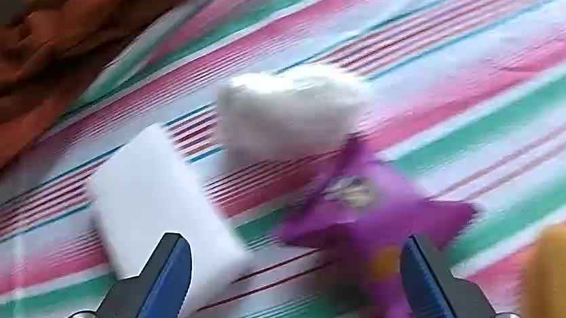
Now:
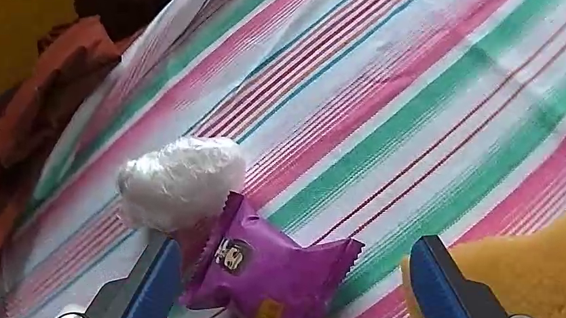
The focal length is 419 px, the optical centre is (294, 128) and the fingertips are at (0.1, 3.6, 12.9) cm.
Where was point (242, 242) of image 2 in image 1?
[366, 182]
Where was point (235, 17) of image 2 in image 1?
out of view
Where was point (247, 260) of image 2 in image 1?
[374, 201]
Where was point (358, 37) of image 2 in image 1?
[484, 24]
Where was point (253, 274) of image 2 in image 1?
[374, 217]
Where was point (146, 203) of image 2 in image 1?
[252, 122]
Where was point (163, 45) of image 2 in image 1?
out of view
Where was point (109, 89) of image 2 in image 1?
[202, 6]
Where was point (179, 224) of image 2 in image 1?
[279, 154]
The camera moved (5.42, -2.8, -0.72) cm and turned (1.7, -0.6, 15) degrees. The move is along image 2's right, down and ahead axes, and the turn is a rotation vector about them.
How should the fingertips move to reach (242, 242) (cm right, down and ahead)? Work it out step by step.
Match in image 1: (366, 182)
Lens distortion: small
Without the rotation = (366, 182) rotated by (-1.7, 0.6, -15) degrees = (384, 173)
Shift in x = 384 - 242 = 142 px
Pixels from centre = 384 - 294 = 90 px
Depth = (focal length * move right - pixels from centre * move ahead) / shift = (419 * 5.42 - 90 * (-0.72)) / 142 = (2270.98 - (-64.8)) / 142 = 2335.78 / 142 = 16.4 cm
Right of the camera ≈ -2.1 cm
Down from the camera ≈ 4.6 cm
From the fingertips = (right, down, depth) - fingertips = (-2.1, 4.6, 16.4) - (0.1, 3.6, 12.9) = (-2.2, 1.0, 3.5) cm
Would the fingertips close on that exact spot? no
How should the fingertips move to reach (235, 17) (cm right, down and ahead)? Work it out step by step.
Match in image 1: out of view, so can't triangulate
Depth ≈ 25.9 cm
Right of the camera ≈ -3.8 cm
Down from the camera ≈ -7.1 cm
From the fingertips = (right, down, depth) - fingertips = (-3.8, -7.1, 25.9) - (0.1, 3.6, 12.9) = (-3.9, -10.7, 13.0) cm
Would the fingertips close on that exact spot? no
